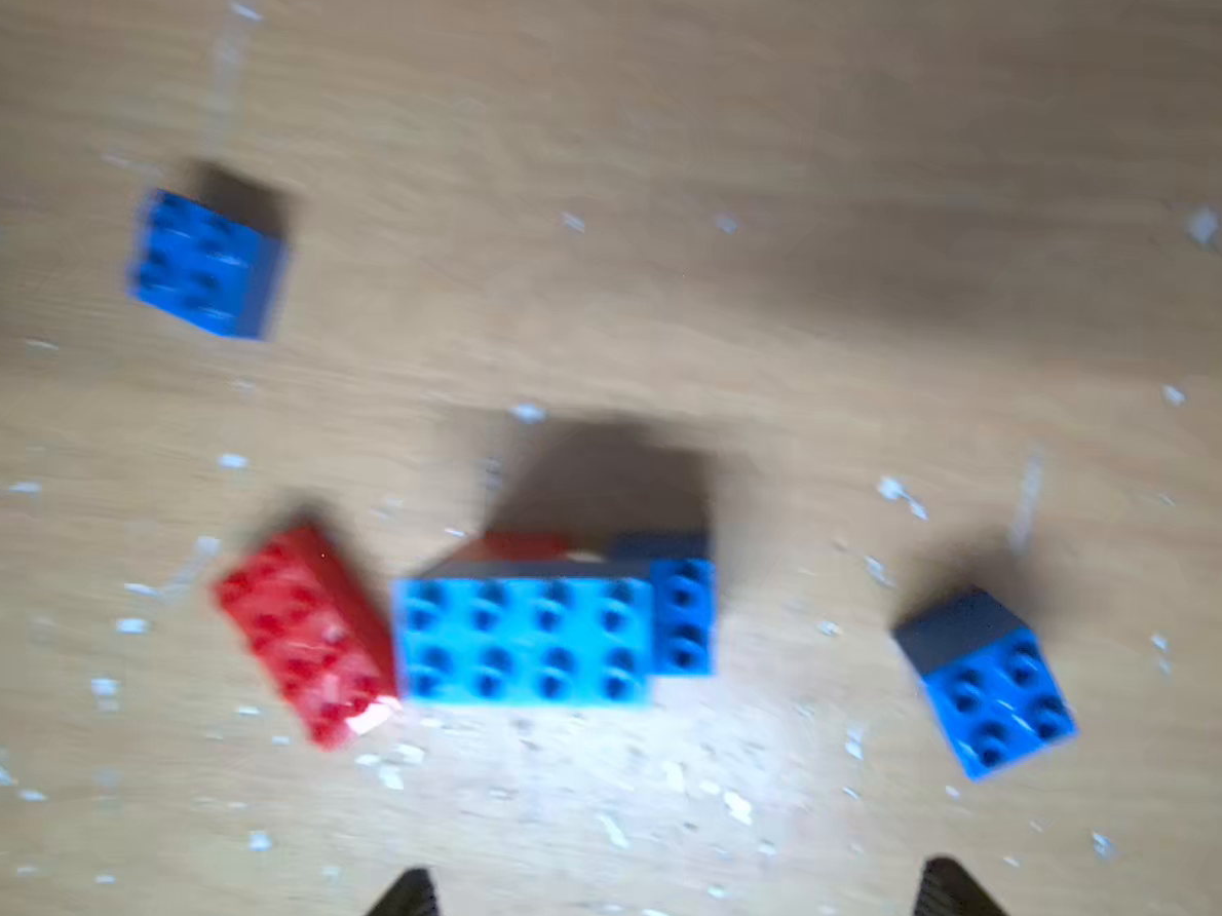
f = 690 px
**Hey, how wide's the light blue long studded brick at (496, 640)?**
Roughly 3.0 cm

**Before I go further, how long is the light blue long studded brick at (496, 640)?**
Roughly 6.5 cm

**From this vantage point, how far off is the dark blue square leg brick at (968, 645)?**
Roughly 19.2 cm

